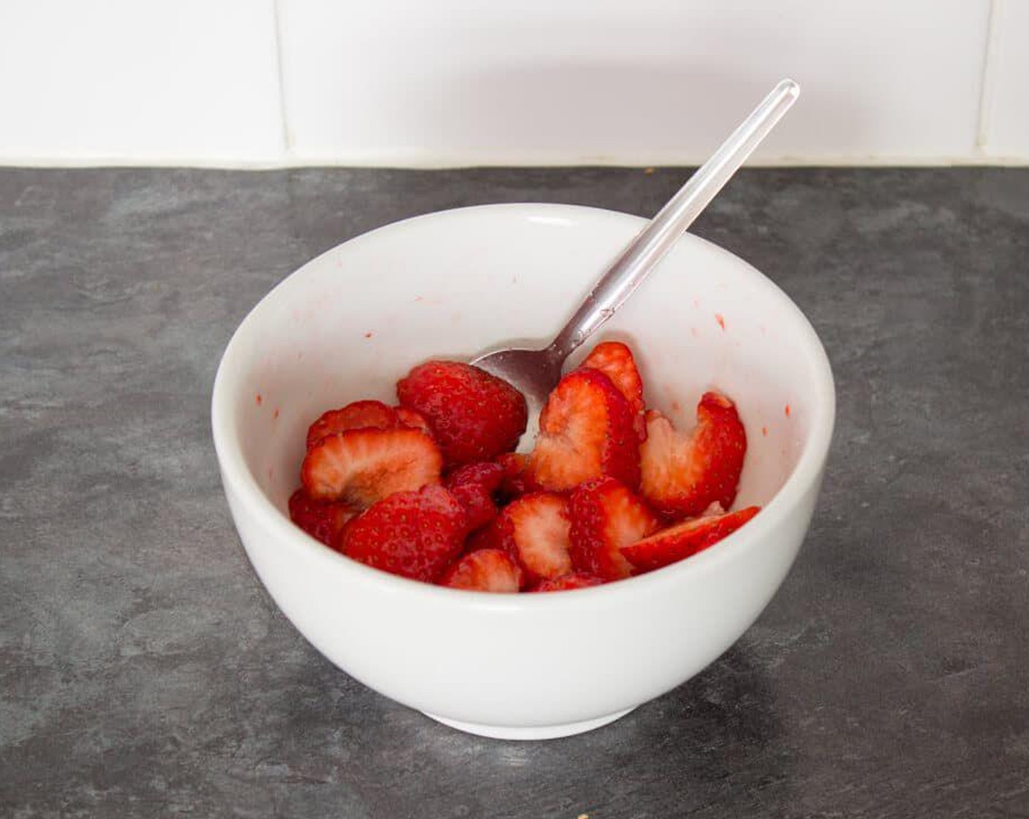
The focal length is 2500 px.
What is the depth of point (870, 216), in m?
0.799
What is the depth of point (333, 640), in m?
0.548
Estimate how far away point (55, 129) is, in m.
0.832
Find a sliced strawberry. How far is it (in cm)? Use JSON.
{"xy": [685, 539], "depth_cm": 56.6}
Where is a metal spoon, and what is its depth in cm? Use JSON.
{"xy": [638, 256], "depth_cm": 62.1}
